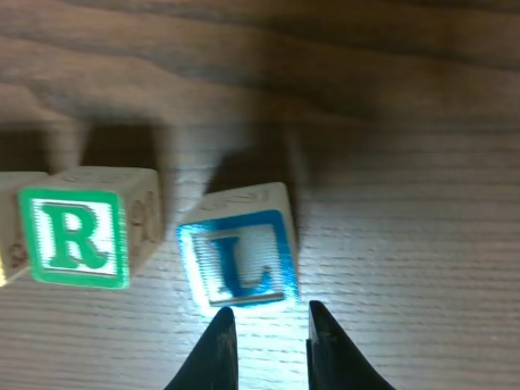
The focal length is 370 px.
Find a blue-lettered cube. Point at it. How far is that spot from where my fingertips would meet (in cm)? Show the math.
Where the fingertips would meet: at (261, 338), depth: about 9.5 cm
Blue-lettered cube: at (236, 237), depth: about 10.0 cm
Forward = object depth - fingertip depth = 10.0 - 9.5 = 0.5 cm
Right of the fingertips: about -0.7 cm
Down from the fingertips: about -2.6 cm
Straight-line distance = sqrt(forward^2 + right^2 + down^2) = sqrt(0.5^2 + (-0.7)^2 + (-2.6)^2) = 2.7 cm
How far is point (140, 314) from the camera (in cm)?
14.6
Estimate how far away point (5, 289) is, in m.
0.148
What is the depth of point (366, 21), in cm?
11.0
